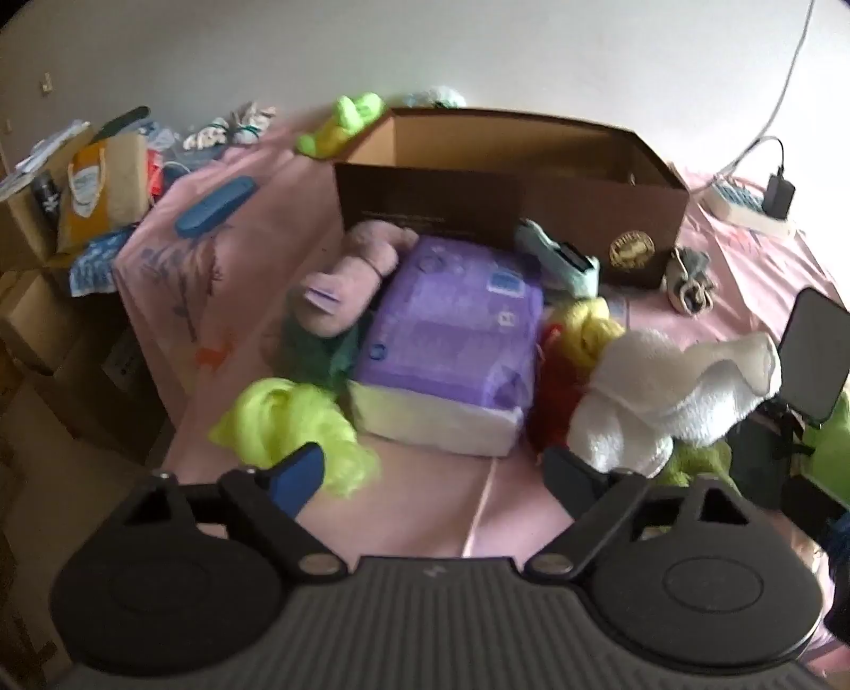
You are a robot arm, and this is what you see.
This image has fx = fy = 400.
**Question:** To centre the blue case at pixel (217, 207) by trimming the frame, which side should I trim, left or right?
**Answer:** right

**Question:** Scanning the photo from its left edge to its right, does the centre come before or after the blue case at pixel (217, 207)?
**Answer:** after

